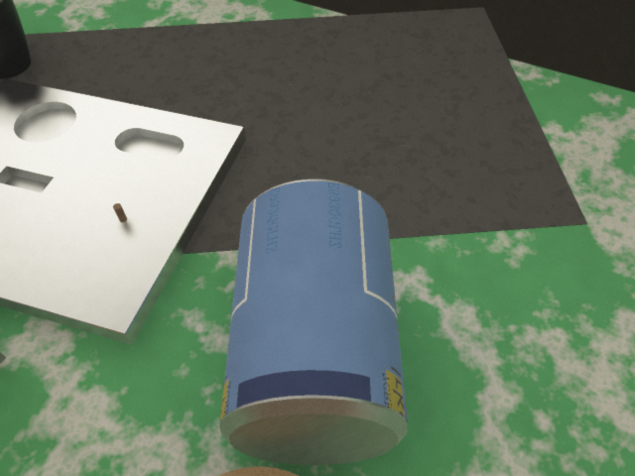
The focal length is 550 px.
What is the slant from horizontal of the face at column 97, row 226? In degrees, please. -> 0
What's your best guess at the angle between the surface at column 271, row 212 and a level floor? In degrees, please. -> 30
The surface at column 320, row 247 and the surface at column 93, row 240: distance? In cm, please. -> 15.1
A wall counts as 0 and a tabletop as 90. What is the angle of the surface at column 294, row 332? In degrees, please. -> 81
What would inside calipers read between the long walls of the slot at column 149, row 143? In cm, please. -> 2.3
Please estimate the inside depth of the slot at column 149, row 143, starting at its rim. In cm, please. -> 0.7
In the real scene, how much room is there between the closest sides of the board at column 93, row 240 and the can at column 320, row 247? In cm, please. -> 4.5
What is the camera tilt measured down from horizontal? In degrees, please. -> 53
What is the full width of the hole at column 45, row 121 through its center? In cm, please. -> 4.1
